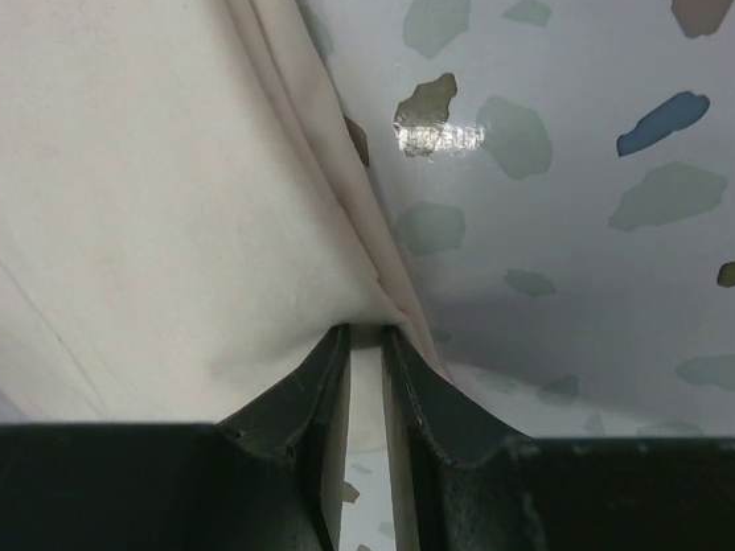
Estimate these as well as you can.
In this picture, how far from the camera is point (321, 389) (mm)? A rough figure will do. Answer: About 96 millimetres
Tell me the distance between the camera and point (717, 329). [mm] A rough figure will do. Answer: About 107 millimetres
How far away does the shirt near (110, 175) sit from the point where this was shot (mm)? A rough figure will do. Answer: About 157 millimetres
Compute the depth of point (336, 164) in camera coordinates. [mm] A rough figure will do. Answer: About 125 millimetres
